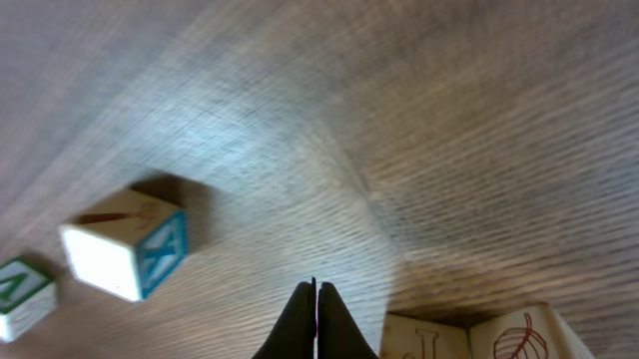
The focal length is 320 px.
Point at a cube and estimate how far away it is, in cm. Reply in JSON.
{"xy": [125, 237], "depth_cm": 11.4}
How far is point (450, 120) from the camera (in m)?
0.089
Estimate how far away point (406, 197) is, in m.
0.103
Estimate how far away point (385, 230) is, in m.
0.111
